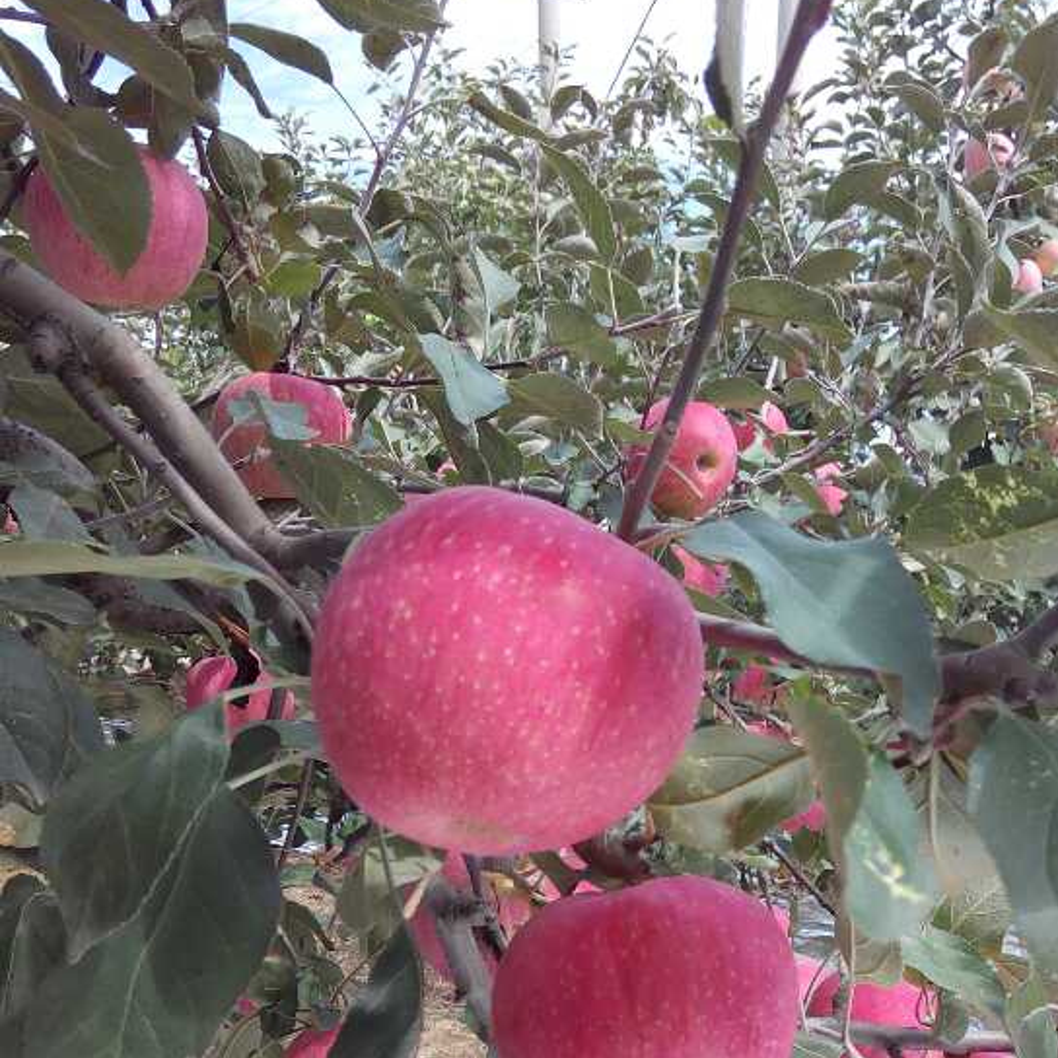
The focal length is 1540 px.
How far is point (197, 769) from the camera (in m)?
0.361
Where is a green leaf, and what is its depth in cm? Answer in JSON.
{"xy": [158, 979], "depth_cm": 35.2}
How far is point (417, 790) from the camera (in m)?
0.343
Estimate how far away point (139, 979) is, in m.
0.355
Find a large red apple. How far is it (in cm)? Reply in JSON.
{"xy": [502, 673], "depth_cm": 33.5}
